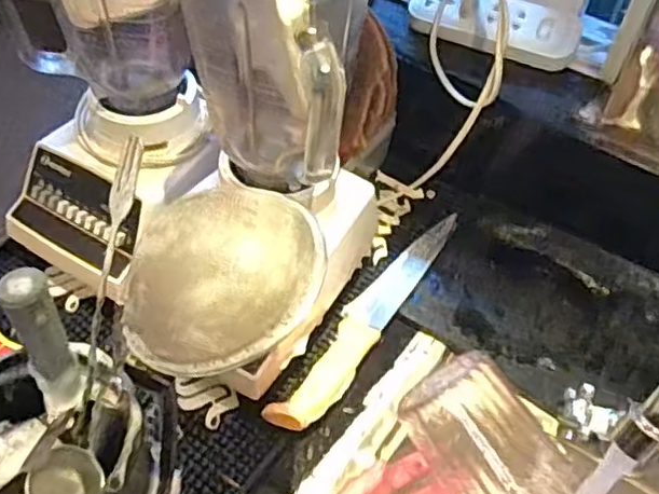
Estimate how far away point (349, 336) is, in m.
0.630
